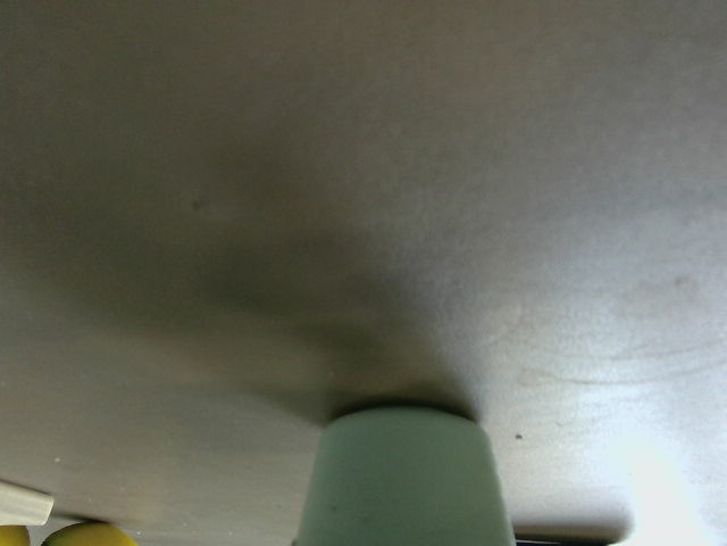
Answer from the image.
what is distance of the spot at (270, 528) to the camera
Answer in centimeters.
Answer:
Its depth is about 39.8 centimeters.
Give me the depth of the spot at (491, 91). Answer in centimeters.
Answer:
Close to 6.5 centimeters.
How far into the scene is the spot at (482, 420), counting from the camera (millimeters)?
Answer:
Depth: 169 millimeters.
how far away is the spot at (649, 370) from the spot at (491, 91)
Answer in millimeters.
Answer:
I'd say 98 millimeters.
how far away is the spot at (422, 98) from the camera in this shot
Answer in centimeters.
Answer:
6.6 centimeters from the camera.
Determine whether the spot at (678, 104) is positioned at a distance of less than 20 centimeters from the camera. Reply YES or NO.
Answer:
YES
